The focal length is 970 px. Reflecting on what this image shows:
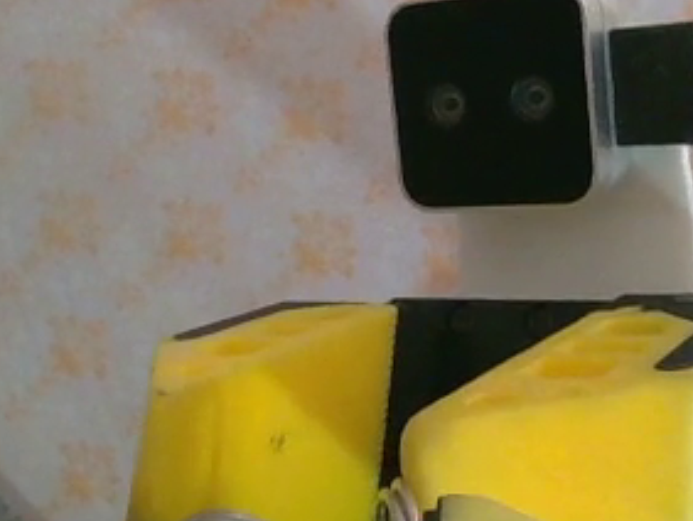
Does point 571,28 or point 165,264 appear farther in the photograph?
point 165,264

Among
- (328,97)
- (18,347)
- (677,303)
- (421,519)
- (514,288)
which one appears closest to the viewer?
(421,519)

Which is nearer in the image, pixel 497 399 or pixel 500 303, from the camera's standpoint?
pixel 497 399

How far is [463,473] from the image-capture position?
100mm

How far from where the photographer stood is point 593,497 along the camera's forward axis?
103 millimetres

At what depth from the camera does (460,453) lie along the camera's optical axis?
100 mm

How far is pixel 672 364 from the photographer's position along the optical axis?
113 mm

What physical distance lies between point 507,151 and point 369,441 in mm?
62

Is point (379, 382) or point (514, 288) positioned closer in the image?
point (379, 382)

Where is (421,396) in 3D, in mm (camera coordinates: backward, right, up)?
(-176, 14, -24)

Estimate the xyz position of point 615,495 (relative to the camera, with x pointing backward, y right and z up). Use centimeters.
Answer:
(-10.3, 2.9, -2.5)

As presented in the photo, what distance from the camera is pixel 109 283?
0.72m

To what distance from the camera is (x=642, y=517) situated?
0.10 metres

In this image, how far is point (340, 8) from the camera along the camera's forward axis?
0.67 metres

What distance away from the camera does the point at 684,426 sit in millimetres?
105

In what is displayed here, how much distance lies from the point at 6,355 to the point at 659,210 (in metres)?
0.64

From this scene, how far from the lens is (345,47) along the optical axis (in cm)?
66.8

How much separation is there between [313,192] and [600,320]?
1.806 ft

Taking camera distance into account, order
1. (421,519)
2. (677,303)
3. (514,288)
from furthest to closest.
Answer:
(514,288) → (677,303) → (421,519)

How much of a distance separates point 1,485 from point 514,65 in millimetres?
678

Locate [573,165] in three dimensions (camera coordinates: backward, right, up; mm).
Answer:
(-179, 43, 18)

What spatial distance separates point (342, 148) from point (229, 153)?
8.2cm

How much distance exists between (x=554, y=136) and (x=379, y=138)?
19.57 inches
